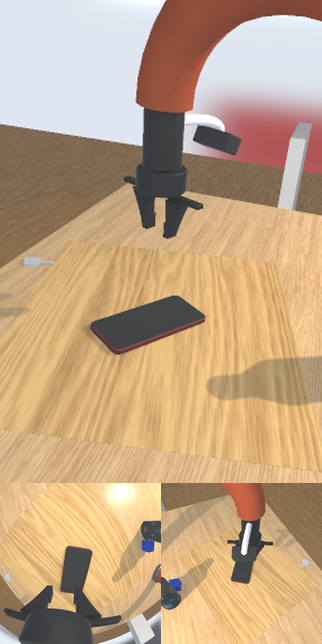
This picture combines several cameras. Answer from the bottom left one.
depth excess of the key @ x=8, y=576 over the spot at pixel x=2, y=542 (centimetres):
3.8
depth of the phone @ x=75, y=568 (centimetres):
23.2
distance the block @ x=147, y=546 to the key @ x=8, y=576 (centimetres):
48.4
